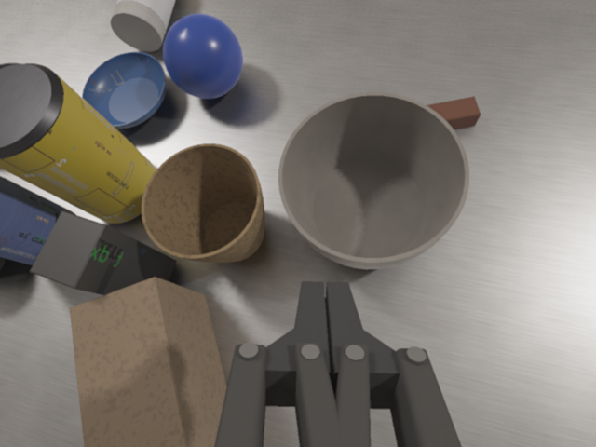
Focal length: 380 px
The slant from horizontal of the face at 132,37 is 90 deg.
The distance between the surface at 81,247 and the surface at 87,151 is 7 cm.
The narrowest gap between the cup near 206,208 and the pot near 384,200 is 1 cm.
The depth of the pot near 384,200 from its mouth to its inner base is 6 cm.
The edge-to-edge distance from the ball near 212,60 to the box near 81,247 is 13 cm.
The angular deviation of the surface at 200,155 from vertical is 7 deg.
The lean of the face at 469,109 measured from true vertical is 90 deg.
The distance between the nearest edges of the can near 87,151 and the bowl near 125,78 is 2 cm.
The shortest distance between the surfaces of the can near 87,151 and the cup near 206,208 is 4 cm.
